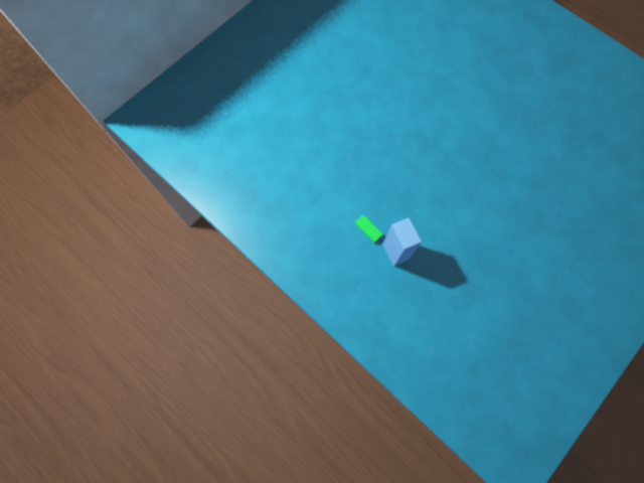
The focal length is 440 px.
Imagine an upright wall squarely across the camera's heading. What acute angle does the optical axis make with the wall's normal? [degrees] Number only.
73
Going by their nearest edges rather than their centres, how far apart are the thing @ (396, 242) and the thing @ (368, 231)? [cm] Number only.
1.5
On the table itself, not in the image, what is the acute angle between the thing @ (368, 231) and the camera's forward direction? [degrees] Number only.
43
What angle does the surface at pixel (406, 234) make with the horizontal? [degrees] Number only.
0
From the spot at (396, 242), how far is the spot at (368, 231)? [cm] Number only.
11.8
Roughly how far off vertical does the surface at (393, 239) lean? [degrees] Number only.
1
